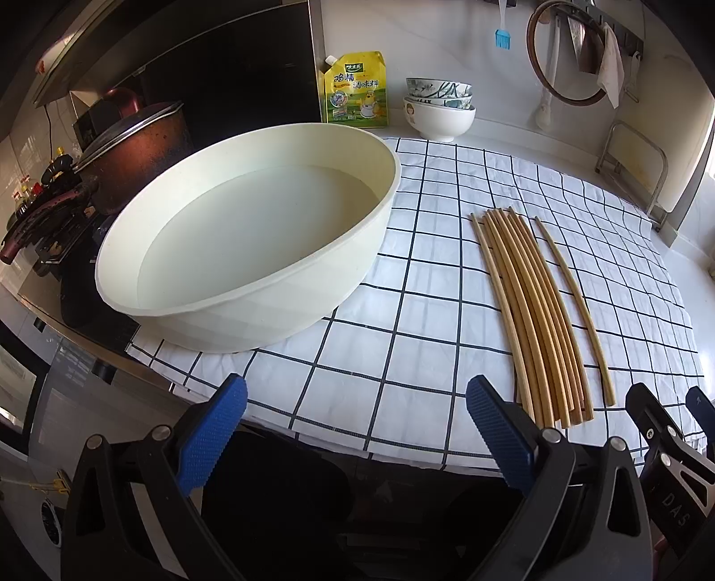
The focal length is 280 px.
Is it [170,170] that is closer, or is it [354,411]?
[354,411]

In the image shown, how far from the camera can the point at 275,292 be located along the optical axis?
0.435ft

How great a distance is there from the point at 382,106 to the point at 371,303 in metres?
0.464

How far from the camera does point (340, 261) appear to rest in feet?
0.488

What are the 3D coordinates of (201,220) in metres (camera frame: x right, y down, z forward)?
(-0.176, -0.090, 0.264)

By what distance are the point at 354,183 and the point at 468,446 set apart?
0.881ft

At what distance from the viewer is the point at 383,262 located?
0.790 feet

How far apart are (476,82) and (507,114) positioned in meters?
0.099

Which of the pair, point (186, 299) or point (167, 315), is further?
point (186, 299)

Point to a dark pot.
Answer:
[130,147]

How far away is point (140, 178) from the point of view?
23.8 cm

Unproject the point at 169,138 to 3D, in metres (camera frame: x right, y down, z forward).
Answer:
(-0.244, -0.210, 0.246)

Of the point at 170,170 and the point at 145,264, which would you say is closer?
the point at 145,264

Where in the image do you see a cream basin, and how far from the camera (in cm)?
(250, 237), 23.6 cm

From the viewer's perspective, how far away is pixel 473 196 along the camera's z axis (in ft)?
1.005

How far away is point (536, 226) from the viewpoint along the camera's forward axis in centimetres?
27.2

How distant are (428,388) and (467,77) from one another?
580mm

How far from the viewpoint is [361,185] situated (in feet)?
0.913

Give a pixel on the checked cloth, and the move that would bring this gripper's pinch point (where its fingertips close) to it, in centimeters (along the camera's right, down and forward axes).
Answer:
(429,276), offset (6.2, -5.5, 9.7)

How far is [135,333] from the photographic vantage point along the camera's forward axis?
0.197 m

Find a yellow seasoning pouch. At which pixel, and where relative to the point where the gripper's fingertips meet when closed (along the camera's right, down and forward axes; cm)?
[353,88], offset (-0.8, -46.2, 30.3)
